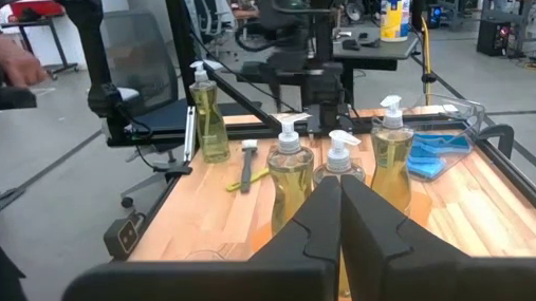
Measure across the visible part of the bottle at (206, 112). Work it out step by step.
Physical size: about 25.0 cm
Opposite edges: (196, 61), (217, 161)
Size in the image = sqrt((217 - 196)^2 + (161 - 61)^2) = 102 px
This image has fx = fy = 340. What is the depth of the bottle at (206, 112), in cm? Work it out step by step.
Distance from the camera = focal length * physical size / size in the image = 340 * 25.0 / 102 = 83.3 cm
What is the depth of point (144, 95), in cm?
206.8
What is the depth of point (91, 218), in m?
2.023
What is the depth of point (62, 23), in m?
5.064
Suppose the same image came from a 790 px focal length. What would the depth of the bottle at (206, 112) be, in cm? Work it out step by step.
Distance from the camera = focal length * physical size / size in the image = 790 * 25.0 / 102 = 193.6 cm
